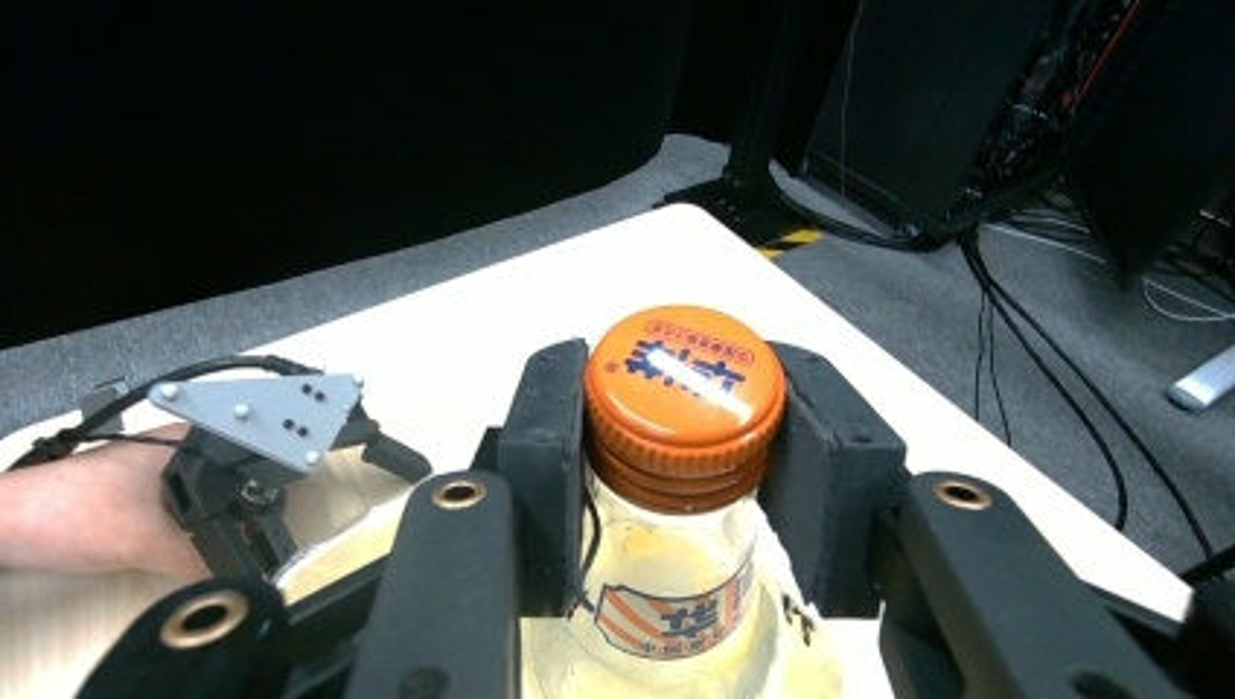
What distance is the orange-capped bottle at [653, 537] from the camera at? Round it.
9 centimeters.
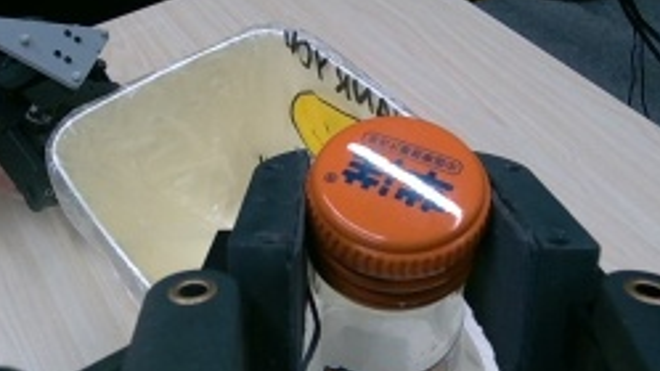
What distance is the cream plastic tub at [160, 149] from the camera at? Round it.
35 centimeters.
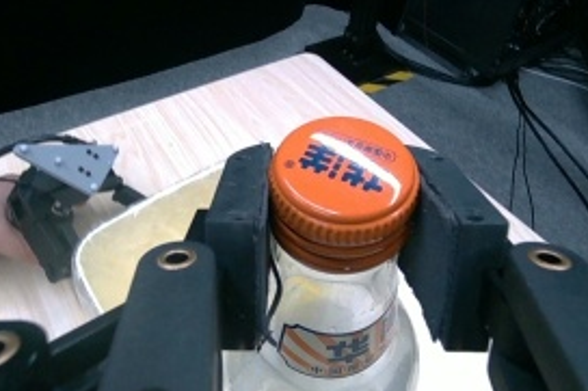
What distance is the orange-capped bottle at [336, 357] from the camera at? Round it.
10 centimeters.
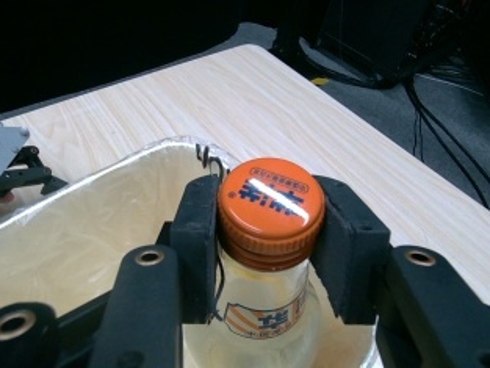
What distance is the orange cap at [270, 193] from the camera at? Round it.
9 centimeters.
